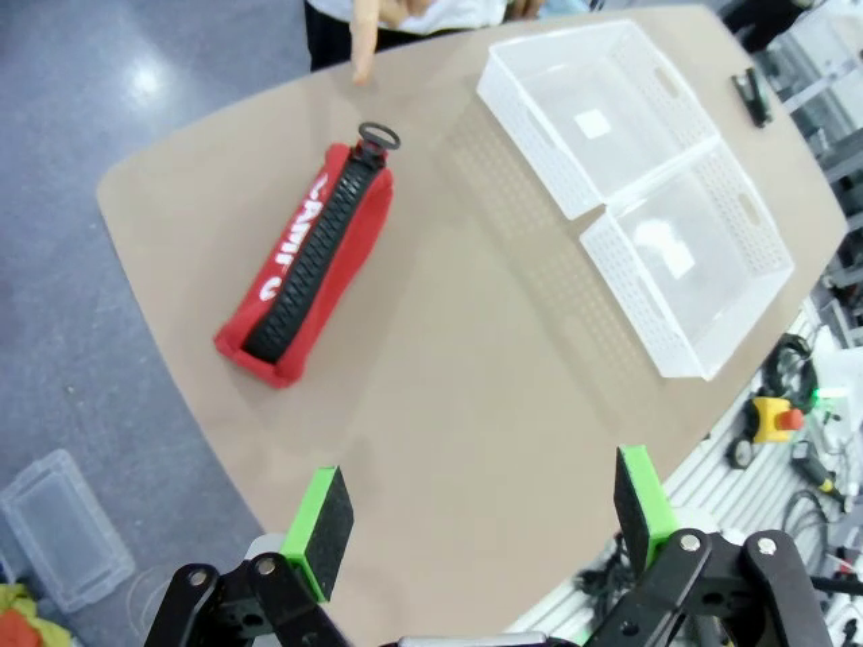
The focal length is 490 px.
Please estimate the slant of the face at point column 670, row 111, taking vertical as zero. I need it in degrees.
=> 7
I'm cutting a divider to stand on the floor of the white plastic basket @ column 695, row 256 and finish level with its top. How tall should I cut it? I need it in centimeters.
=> 7.1
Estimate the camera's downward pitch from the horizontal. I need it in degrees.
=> 70
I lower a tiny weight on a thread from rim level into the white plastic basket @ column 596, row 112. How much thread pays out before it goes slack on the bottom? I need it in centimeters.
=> 7.2
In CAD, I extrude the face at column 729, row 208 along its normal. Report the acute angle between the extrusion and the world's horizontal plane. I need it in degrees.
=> 8
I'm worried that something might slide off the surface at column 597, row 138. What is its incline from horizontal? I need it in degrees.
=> 0
